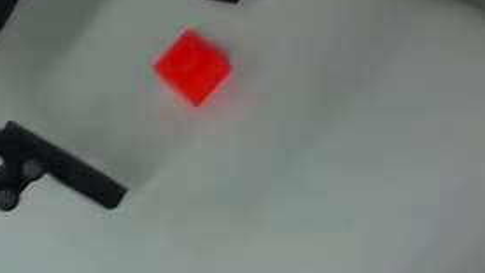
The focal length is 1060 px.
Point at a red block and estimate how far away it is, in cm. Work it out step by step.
Pixel: (191, 70)
Edge pixels: (172, 45), (216, 89)
Span in the image = √((216 − 172)² + (89 − 45)²) = 62 px
Real span ≈ 1.8 cm
Depth = focal length × real span / span in the image = 1060 × 1.8 / 62 = 30.8 cm
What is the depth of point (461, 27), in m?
0.286
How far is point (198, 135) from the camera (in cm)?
30.9
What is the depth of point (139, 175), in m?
0.312
